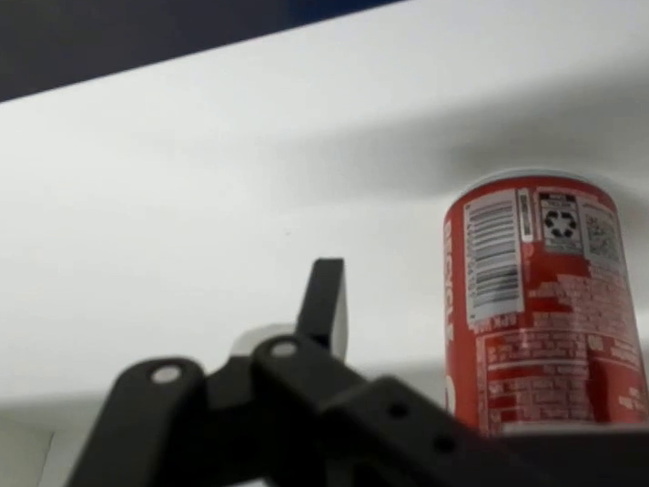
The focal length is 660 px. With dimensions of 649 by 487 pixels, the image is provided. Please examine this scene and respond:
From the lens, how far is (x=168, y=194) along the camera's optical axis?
22.4cm

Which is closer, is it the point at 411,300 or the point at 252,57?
the point at 252,57

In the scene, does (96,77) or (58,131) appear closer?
(96,77)

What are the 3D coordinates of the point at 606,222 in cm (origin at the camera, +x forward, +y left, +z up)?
(18.8, -8.3, 0.6)

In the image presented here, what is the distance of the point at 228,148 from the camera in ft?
0.653

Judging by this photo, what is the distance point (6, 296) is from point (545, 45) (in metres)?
0.257

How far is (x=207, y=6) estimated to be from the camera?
0.175m

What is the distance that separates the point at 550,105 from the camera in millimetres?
169

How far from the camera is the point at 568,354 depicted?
0.160m

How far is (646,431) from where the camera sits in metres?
0.091

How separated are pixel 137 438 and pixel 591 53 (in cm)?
12.8

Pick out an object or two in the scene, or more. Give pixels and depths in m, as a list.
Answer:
- can (548, 293): 0.169 m

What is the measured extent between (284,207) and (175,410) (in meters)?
0.129

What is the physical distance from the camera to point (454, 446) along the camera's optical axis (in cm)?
8.4

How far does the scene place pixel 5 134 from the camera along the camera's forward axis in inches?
7.95

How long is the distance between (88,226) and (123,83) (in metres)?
0.085

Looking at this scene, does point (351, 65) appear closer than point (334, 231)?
Yes

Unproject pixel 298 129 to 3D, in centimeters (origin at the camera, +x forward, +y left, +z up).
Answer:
(18.8, 0.7, 3.2)
